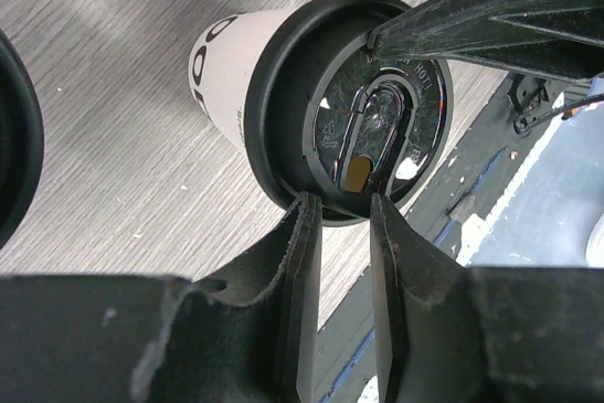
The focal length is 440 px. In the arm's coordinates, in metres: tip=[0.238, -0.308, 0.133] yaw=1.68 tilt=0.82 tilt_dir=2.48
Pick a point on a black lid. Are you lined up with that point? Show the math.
Black lid: at (356, 124)
Going straight down, the gripper lands at: (343, 199)
Offset right in the image ~ 0.007 m
Offset up in the image ~ 0.024 m
Image right, in the arm's axes = (cos(yaw), sin(yaw)) = (cos(1.68), sin(1.68)) = (-0.109, 0.994)
Image up, in the arm's axes = (-sin(yaw), cos(yaw)) = (-0.994, -0.109)
Move = offset right * image right + offset up * image up = 0.007 * (-0.109, 0.994) + 0.024 * (-0.994, -0.109) = (-0.025, 0.004) m
Target = tip + move = (0.238, -0.308) + (-0.025, 0.004) = (0.213, -0.304) m
Length of the move = sqrt((-0.025)**2 + 0.004**2) = 0.025 m
Lined up (within 0.02 m)? 0.025 >= 0.02, so no
